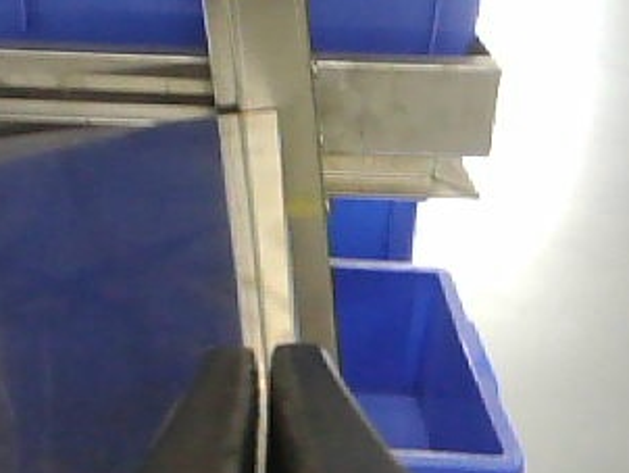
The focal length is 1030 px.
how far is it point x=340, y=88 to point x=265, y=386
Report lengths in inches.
Best guess: 23.5 in.
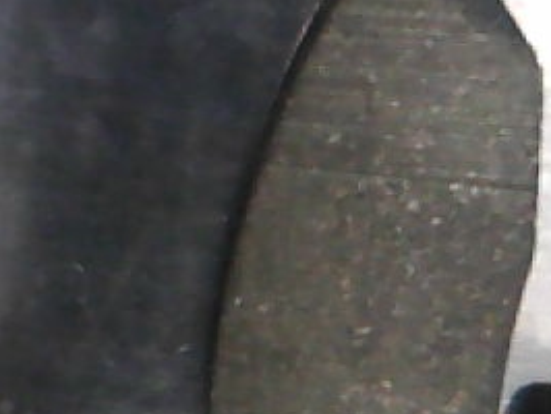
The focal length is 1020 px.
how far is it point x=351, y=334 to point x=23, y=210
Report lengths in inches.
Best guess: 1.8 in.
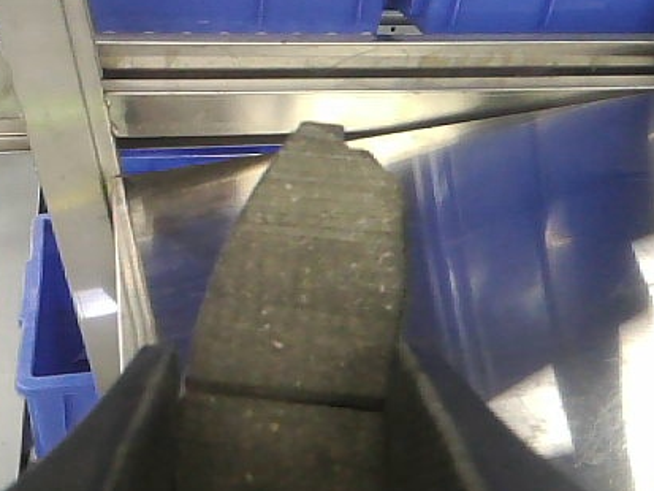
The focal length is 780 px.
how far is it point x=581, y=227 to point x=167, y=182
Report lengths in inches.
Best guess: 12.5 in.
